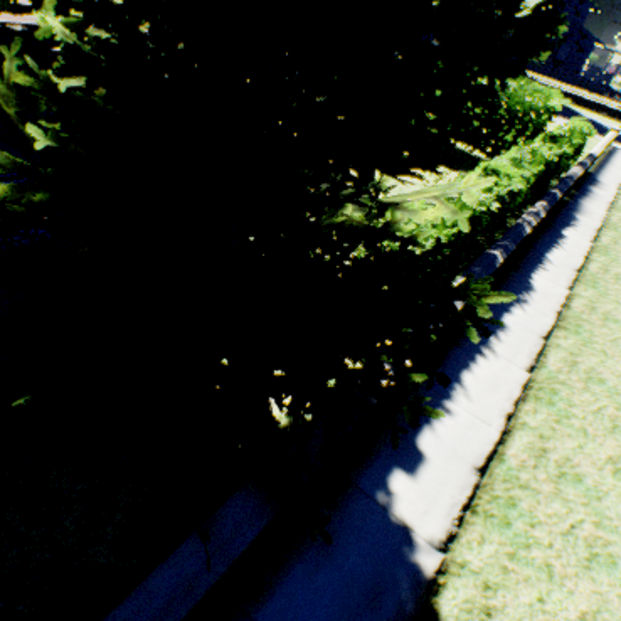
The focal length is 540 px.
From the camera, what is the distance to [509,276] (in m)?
11.5

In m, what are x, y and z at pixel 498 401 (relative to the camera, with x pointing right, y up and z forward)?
(2.63, -1.22, 7.95)

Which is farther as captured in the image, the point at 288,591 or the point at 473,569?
the point at 473,569

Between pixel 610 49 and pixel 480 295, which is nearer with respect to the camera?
pixel 480 295

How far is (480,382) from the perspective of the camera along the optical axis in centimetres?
817

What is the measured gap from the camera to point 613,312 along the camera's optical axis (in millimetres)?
11612

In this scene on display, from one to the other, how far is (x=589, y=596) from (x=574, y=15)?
77863mm

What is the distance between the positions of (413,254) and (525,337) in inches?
239

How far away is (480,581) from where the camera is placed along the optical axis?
5.56 meters

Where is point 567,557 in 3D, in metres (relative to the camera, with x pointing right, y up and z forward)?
(2.67, -2.53, 6.12)

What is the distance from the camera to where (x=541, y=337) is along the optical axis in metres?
9.83

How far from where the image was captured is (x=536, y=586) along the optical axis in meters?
5.72

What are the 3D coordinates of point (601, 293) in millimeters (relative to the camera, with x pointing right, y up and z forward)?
(6359, 459, 12234)

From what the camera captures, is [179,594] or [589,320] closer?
[179,594]

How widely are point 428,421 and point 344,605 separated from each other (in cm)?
275

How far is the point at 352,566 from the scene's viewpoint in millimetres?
5256

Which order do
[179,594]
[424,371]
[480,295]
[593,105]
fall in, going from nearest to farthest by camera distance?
[179,594]
[480,295]
[424,371]
[593,105]

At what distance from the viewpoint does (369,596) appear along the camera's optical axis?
5082 mm

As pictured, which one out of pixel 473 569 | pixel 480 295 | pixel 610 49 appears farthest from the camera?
pixel 610 49

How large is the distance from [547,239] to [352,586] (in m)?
11.6

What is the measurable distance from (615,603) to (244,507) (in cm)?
400

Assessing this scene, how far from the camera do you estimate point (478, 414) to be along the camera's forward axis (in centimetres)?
757

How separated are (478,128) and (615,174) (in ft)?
80.6
